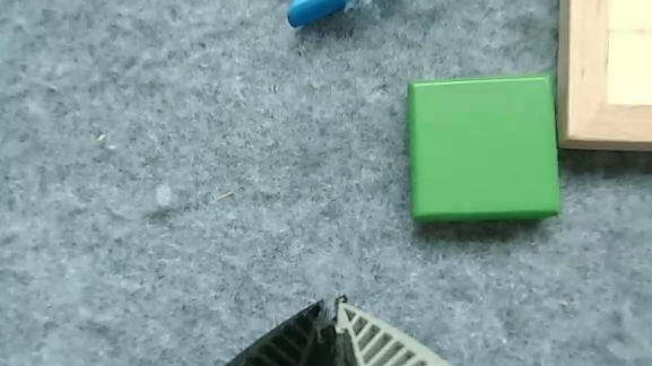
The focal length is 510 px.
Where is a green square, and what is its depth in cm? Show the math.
Location: (483, 148)
Edge pixels: (409, 152), (557, 145)
Span in pixels = √((557 − 409)² + (152 − 145)²) = 148 px
Actual span ≈ 3.5 cm
Depth = focal length × actual span / span in pixels = 510 × 3.5 / 148 = 12.1 cm
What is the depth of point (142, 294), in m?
0.14
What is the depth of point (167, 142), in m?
0.14
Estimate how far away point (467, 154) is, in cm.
12.4
